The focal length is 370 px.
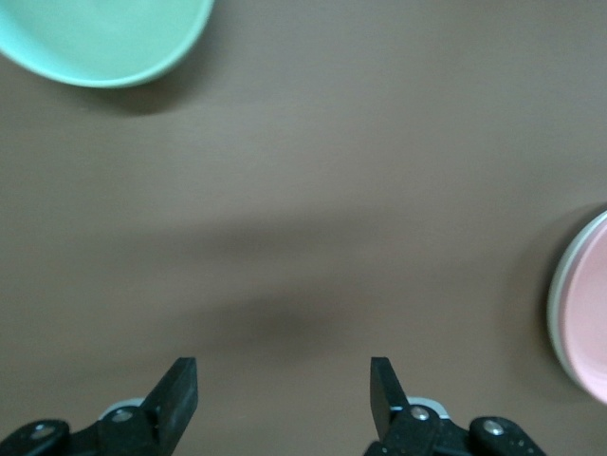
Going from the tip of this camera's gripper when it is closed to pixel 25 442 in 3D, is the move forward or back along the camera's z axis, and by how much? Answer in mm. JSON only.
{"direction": "back", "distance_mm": 67}

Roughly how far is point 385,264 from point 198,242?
0.153 meters

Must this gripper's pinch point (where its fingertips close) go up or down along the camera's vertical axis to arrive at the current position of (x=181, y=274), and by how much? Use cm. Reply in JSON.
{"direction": "up", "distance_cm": 3.0}

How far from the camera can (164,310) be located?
0.284m

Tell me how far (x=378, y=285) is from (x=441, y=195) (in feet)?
0.305

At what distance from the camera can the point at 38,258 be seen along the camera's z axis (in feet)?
0.865

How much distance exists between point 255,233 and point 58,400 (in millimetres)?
197

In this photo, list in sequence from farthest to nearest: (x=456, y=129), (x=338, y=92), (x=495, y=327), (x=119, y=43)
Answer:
(x=495, y=327)
(x=456, y=129)
(x=338, y=92)
(x=119, y=43)

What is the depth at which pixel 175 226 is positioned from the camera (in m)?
0.277

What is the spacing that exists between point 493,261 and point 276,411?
0.232 m

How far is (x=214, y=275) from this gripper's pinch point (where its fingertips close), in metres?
0.140

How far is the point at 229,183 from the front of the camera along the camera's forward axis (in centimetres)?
27.9

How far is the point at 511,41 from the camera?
0.302 meters

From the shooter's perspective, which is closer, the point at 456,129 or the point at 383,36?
the point at 383,36

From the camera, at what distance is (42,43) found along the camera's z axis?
0.229m

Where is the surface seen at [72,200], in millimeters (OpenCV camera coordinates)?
(-168, -22, 262)

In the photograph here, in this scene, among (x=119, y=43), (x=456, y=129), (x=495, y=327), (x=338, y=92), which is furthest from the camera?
(x=495, y=327)

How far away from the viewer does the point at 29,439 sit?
0.098 m

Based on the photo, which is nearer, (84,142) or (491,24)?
(84,142)

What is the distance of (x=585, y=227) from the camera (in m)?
0.329

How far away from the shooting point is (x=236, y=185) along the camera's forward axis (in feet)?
0.920

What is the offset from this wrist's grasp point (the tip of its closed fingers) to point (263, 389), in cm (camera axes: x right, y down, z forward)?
(-2.6, 6.9, 14.3)

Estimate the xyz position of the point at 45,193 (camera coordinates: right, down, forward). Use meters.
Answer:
(-0.186, -0.028, 0.258)

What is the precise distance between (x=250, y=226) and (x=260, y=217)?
0.034ft

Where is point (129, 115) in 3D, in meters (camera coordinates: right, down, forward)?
(-0.126, -0.083, 0.261)

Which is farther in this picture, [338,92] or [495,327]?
[495,327]

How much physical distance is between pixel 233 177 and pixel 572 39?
309 millimetres
